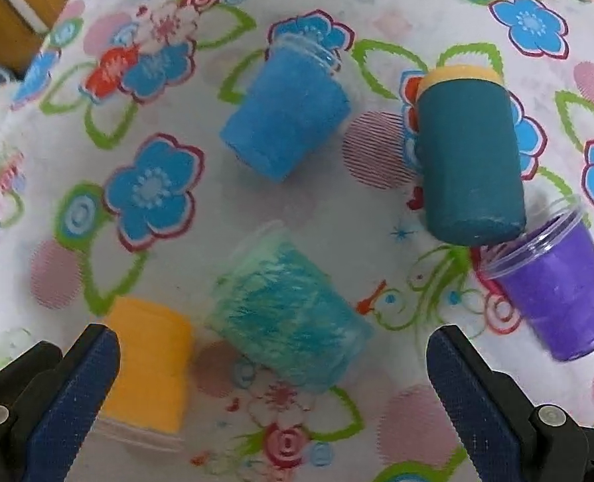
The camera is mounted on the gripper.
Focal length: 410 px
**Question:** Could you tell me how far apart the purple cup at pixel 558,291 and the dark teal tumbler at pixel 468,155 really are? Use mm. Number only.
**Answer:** 92

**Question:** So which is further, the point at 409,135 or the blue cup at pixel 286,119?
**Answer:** point at 409,135

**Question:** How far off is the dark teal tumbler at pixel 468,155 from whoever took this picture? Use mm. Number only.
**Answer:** 217

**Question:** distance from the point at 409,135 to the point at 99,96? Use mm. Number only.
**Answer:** 275

